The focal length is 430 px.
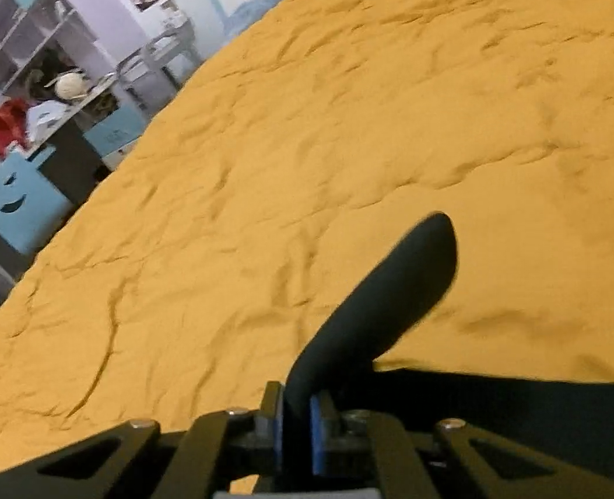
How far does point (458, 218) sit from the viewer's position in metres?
0.43

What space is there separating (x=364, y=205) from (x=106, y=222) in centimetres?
61.9

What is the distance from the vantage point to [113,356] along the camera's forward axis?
1.900 feet

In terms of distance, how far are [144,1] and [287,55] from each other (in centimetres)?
130.9

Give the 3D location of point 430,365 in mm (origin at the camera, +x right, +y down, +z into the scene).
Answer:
(101, 93, 337)

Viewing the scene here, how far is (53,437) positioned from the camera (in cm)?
50.2

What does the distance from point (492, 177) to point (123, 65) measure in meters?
1.86

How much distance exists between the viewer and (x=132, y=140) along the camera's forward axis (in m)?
2.03

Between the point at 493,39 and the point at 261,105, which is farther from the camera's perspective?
the point at 261,105

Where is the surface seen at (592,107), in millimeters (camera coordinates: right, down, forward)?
(367, -191, 452)

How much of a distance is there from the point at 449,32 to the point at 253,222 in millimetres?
590

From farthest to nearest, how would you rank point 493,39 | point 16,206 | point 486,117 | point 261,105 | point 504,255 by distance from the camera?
point 16,206, point 261,105, point 493,39, point 486,117, point 504,255

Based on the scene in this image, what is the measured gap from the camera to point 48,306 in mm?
765

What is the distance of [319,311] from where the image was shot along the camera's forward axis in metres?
0.45

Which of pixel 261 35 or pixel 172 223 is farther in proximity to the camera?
pixel 261 35

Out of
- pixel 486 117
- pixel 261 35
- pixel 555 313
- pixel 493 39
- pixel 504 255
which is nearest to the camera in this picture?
pixel 555 313

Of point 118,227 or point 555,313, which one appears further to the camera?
point 118,227

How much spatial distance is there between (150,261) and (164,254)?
31 mm

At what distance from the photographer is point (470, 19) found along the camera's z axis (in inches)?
31.80

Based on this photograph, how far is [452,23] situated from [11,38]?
2452 mm

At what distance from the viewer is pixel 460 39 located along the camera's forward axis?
2.486ft

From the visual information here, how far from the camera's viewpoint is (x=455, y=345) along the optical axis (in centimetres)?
33.9

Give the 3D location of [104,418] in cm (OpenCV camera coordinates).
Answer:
(-26.4, 21.5, 48.9)
